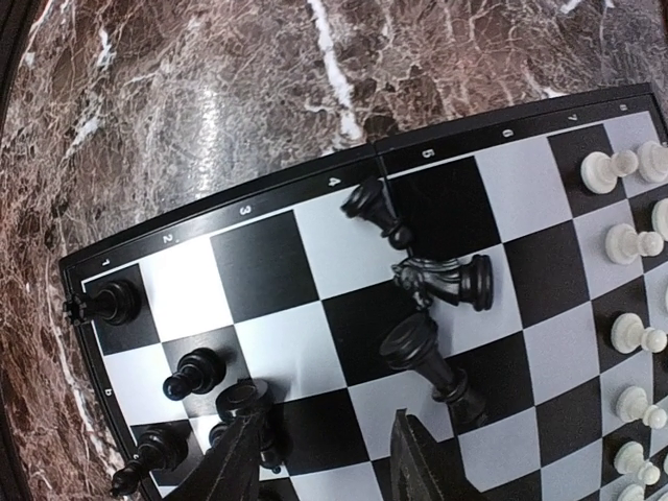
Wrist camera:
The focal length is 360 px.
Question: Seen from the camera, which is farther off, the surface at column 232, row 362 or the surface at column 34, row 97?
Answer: surface at column 34, row 97

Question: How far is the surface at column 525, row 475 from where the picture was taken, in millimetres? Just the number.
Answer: 109

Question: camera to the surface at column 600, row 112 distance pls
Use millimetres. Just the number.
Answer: 107

